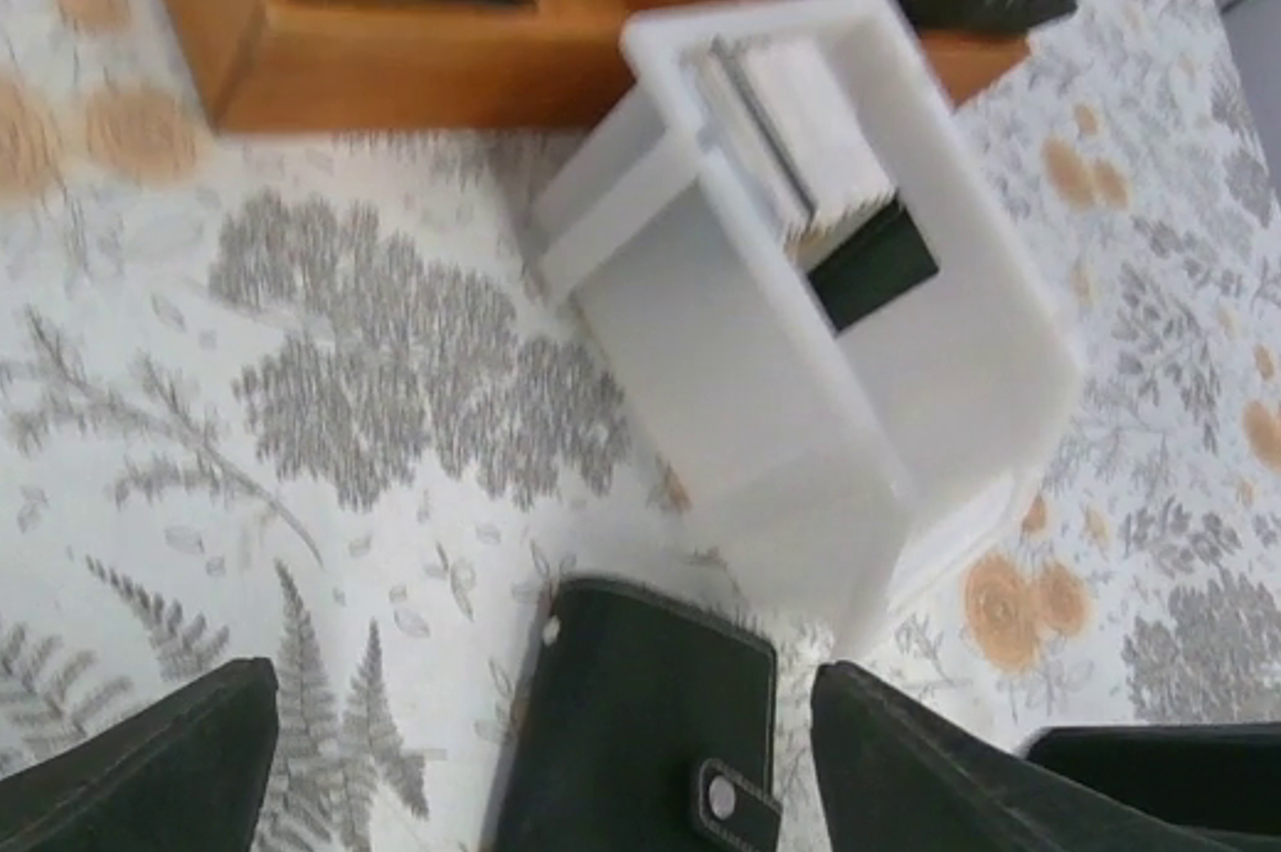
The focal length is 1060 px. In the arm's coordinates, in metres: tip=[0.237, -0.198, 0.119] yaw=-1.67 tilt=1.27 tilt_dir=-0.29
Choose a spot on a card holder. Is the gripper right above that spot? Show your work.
Card holder: at (639, 813)
Going straight down, the gripper lands at: (289, 780)
Gap right in the image ≈ 0.087 m
Gap up in the image ≈ -0.003 m
Image right, in the arm's axes = (cos(yaw), sin(yaw)) = (cos(-1.67), sin(-1.67)) = (-0.099, -0.995)
Image up, in the arm's axes = (-sin(yaw), cos(yaw)) = (0.995, -0.099)
Move = gap right × image right + gap up × image up = 0.087 × (-0.099, -0.995) + (-0.003) × (0.995, -0.099) = (-0.012, -0.086) m
Goal = tip + move = (0.237, -0.198) + (-0.012, -0.086) = (0.225, -0.284) m
Distance to move = √((-0.012)² + (-0.086)²) = 0.087 m
Lined up (within 0.02 m)? 0.087 ≥ 0.02, so no
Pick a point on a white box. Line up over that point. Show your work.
White box: at (858, 444)
Going straight down, the gripper lands at: (289, 780)
Gap right in the image ≈ 0.113 m
Gap up in the image ≈ 0.083 m
Image right, in the arm's axes = (cos(yaw), sin(yaw)) = (cos(-1.67), sin(-1.67)) = (-0.099, -0.995)
Image up, in the arm's axes = (-sin(yaw), cos(yaw)) = (0.995, -0.099)
Move = gap right × image right + gap up × image up = 0.113 × (-0.099, -0.995) + 0.083 × (0.995, -0.099) = (0.071, -0.121) m
Goal = tip + move = (0.237, -0.198) + (0.071, -0.121) = (0.308, -0.319) m
Distance to move = √(0.071² + (-0.121)²) = 0.140 m
Lined up before moving (within 0.02 m)? 0.140 ≥ 0.02, so no
